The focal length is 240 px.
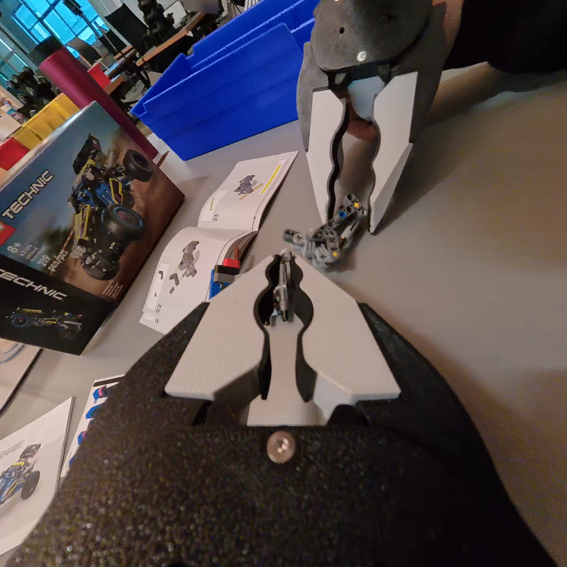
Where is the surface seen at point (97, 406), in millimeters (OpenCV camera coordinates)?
(-180, 119, 231)

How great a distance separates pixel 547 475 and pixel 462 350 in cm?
5.6

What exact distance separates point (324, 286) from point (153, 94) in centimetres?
51.9

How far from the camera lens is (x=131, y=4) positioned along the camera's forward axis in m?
4.500

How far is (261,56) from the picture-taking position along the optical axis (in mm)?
288

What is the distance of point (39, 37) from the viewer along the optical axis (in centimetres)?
441.9

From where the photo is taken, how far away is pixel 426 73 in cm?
14.9

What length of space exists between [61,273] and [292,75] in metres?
0.357

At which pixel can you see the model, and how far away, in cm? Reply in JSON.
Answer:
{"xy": [328, 242], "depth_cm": 17.6}

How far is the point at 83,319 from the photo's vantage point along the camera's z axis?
275 mm

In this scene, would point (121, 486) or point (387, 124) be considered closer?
point (121, 486)

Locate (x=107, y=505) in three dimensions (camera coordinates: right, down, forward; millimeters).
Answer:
(-31, 39, 42)

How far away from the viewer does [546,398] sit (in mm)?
112

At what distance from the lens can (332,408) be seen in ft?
0.230

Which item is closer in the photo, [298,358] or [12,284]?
[298,358]

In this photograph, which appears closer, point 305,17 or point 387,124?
point 387,124

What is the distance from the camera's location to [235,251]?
229mm

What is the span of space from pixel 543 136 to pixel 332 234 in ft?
0.573
